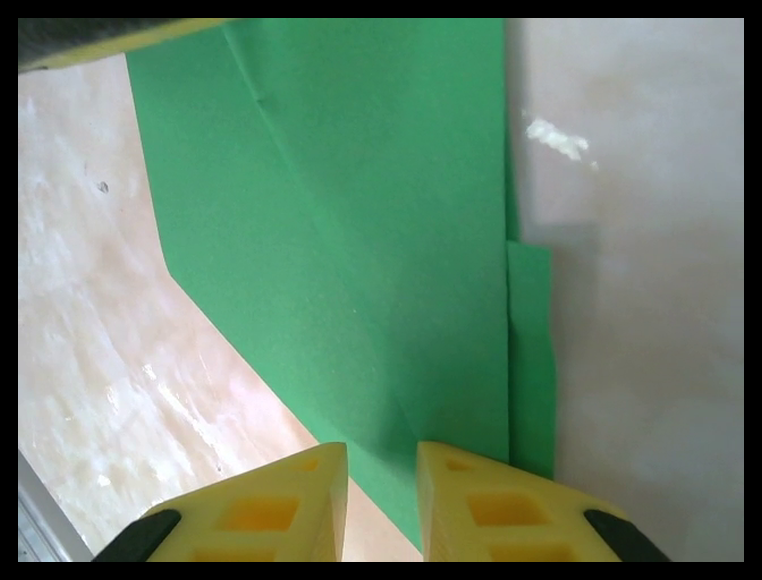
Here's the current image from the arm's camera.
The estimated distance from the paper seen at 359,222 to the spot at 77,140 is 10.6cm.
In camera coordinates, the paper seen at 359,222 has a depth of 8.8cm.
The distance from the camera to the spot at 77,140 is 13.5cm.
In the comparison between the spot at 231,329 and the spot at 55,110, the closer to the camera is the spot at 231,329.
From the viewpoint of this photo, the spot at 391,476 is 9.9cm away.
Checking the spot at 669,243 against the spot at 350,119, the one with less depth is the spot at 669,243.
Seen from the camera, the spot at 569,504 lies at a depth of 6.4cm.
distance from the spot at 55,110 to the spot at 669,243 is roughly 16.9cm
